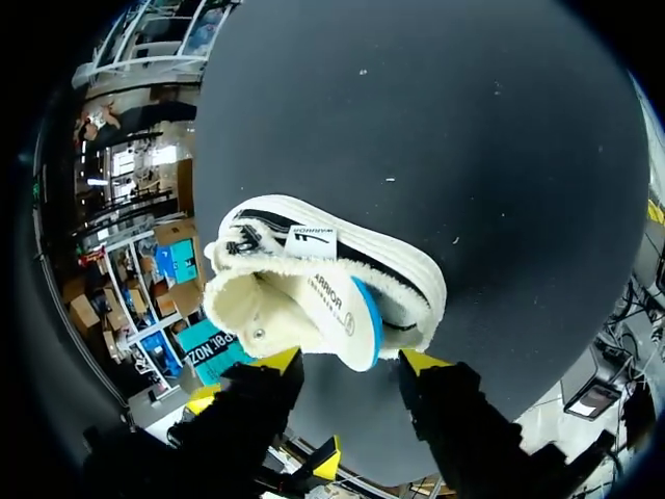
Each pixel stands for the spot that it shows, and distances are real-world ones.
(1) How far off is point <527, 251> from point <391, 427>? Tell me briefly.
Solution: Roughly 291 millimetres.
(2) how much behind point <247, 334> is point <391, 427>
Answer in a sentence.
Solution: Point <391, 427> sits 93 millimetres further back.
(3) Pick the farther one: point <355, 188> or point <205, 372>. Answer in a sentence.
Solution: It's point <205, 372>.
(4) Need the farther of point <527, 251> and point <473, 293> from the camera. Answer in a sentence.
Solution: Point <473, 293> is deeper.
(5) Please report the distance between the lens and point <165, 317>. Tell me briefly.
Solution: Close to 2015 millimetres.
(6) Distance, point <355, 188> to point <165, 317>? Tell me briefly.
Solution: Approximately 3052 millimetres.
